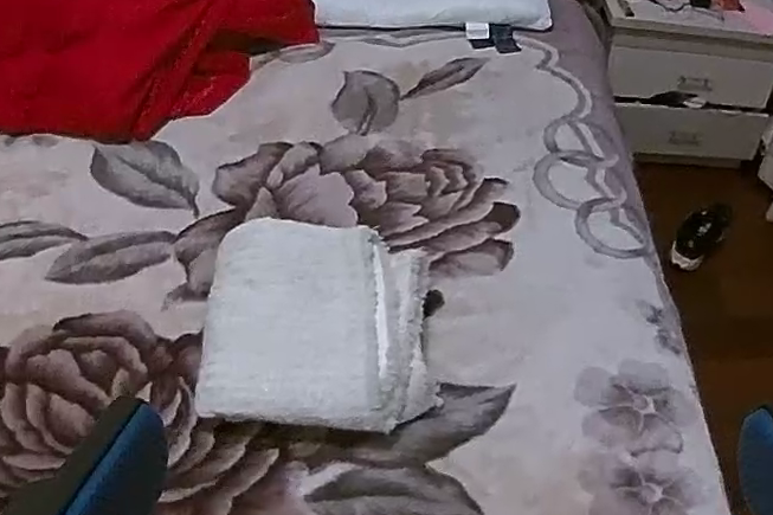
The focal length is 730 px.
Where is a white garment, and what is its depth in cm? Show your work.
Location: (316, 339)
Edge pixels: (205, 316), (424, 333)
Apparent size = √((424 - 205)² + (333 - 316)²) = 220 px
Physical size ≈ 25.2 cm
Depth = focal length · physical size / apparent size = 730 · 25.2 / 220 = 83.6 cm
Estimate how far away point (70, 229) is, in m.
0.979
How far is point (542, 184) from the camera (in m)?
1.138
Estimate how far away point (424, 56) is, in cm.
137.7
